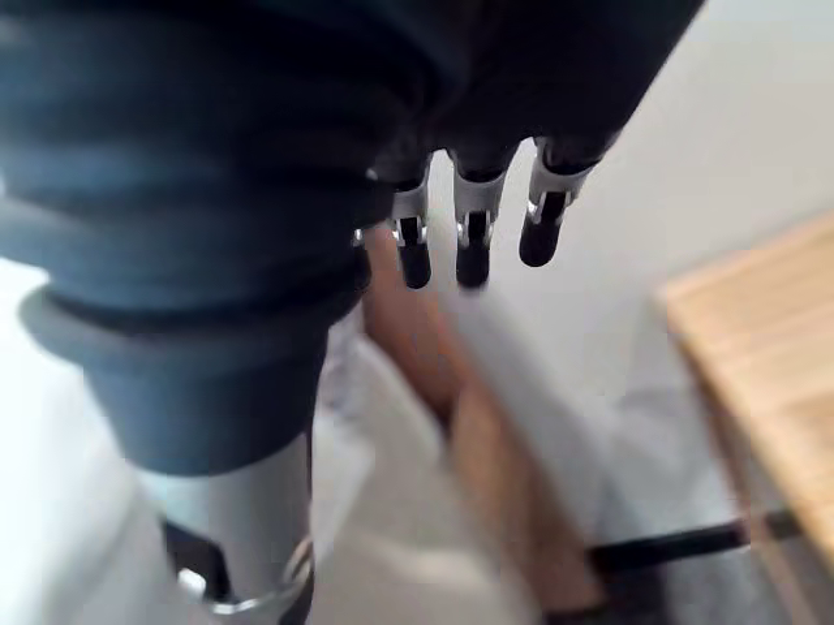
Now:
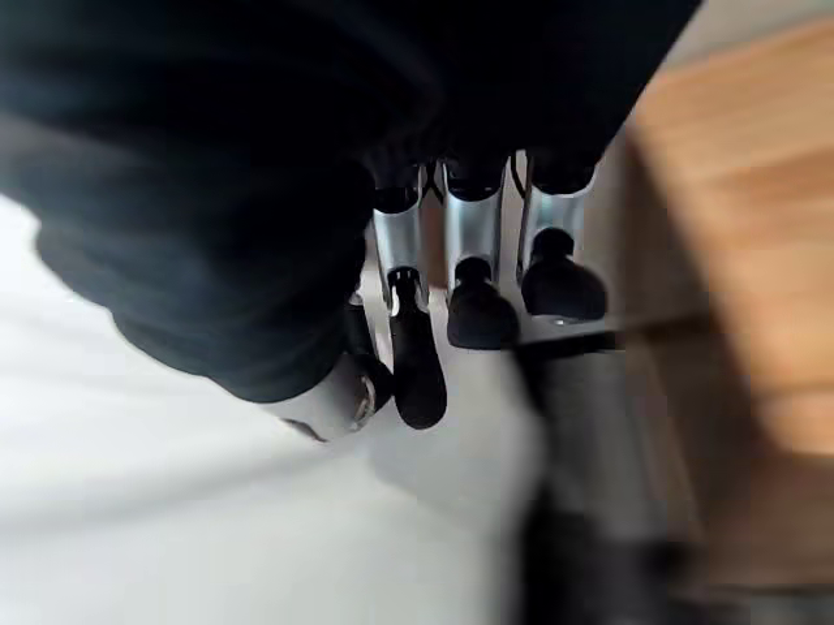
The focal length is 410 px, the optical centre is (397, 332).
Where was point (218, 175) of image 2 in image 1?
on the gripper
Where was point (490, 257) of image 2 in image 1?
moved
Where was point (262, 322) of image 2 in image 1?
on the gripper
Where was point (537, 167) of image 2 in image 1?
on the gripper
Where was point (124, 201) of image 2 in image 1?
on the gripper
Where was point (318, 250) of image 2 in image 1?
on the gripper
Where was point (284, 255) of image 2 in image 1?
on the gripper
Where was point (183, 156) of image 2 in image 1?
on the gripper
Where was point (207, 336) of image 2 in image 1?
on the gripper
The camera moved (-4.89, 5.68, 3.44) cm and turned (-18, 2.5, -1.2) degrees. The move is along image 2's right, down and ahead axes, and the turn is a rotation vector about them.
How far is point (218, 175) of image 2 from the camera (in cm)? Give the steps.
Match in image 1: it moves with the camera, so can't triangulate
Depth ≈ 5.2 cm
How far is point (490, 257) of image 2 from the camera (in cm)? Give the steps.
Match in image 1: it moved, so can't triangulate
Depth ≈ 15.1 cm
